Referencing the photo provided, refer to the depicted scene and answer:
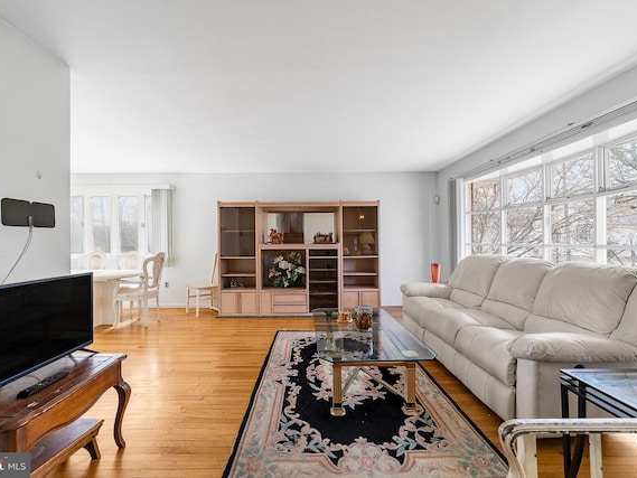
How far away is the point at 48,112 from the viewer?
1963mm

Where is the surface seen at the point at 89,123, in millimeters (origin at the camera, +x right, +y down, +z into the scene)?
(-2335, -1171, 3185)

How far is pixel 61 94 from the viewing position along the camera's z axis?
2.09 m

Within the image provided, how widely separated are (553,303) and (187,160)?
4.75 meters

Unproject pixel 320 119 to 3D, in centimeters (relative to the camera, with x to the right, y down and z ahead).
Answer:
(2, -120, 319)

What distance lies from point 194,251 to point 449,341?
459 cm

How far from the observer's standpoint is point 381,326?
3150 millimetres

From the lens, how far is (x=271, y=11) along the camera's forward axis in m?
1.66

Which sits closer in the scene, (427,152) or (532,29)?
(532,29)

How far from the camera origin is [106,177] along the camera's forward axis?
564 cm

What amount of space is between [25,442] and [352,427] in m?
1.70

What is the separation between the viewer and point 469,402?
2464 mm

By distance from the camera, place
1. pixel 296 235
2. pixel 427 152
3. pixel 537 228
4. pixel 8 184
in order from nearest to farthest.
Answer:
1. pixel 8 184
2. pixel 537 228
3. pixel 427 152
4. pixel 296 235

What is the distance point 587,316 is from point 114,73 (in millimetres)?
3752

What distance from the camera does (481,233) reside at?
4.79 m

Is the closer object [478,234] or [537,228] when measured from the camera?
[537,228]

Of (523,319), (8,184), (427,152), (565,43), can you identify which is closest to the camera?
(8,184)

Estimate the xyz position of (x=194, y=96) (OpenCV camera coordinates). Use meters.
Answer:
(-1.04, -1.18, 2.63)

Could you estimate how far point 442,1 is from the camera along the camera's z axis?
1.63 metres

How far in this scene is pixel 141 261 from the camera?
5.56 meters

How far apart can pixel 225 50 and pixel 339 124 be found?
159cm

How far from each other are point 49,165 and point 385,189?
491 cm

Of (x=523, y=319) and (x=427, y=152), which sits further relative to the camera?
(x=427, y=152)
